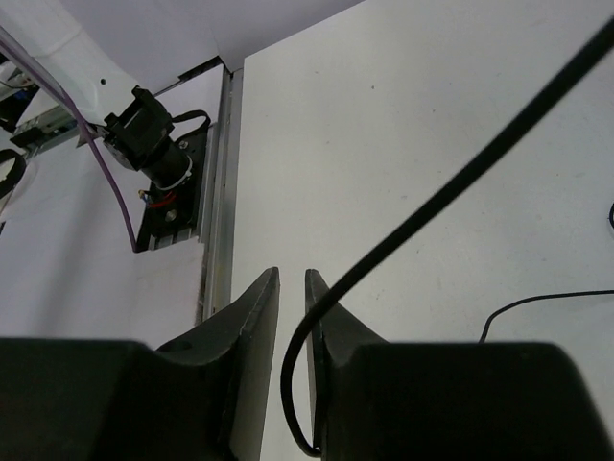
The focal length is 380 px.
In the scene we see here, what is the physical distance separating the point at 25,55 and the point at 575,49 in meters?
0.589

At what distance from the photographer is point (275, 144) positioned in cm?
52.4

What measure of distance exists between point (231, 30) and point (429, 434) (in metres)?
0.803

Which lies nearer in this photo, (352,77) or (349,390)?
(349,390)

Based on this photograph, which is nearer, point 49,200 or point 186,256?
point 186,256

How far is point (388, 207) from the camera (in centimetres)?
38.8

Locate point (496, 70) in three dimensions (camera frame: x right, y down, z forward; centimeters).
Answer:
(21.9, -19.2, 43.1)

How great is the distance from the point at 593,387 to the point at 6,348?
1.022 feet

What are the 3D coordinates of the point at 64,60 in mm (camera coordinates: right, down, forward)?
(-247, -179, 378)

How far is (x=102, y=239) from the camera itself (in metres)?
0.573

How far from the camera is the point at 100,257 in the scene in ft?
1.803

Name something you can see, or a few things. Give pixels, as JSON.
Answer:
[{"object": "cord", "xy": [460, 182]}]

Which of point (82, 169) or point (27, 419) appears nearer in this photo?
point (27, 419)

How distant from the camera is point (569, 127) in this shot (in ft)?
1.157

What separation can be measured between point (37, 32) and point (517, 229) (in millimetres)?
479

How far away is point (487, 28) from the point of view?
47.8cm

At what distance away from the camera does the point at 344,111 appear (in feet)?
1.650

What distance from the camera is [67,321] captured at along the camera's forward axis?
0.499 meters
